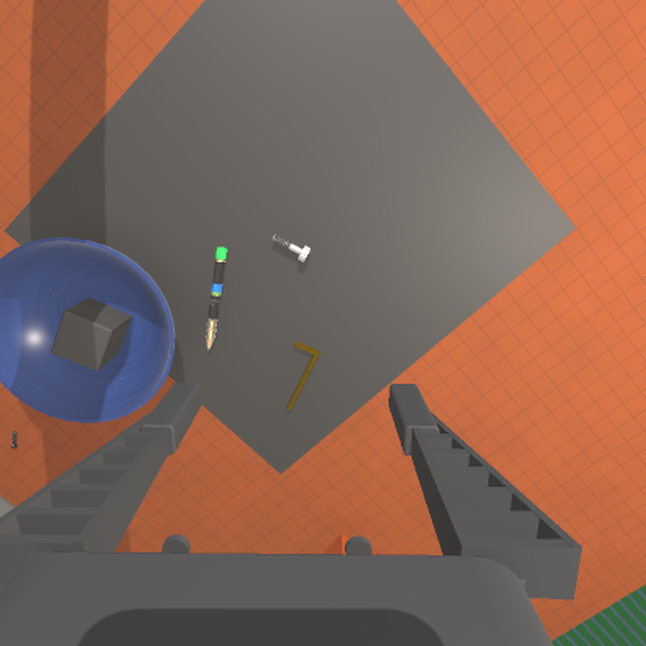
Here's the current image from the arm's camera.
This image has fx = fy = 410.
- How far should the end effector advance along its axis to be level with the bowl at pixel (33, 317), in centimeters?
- 21.2 centimeters ahead.
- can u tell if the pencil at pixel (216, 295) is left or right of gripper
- Easy: left.
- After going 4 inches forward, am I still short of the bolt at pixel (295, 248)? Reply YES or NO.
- YES.
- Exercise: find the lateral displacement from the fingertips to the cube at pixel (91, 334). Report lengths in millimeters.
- Roughly 185 millimeters to the left.
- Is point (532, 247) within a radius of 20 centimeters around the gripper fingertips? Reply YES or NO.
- NO.
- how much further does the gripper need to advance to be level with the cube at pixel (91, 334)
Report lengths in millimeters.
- Looks like 183 millimeters.
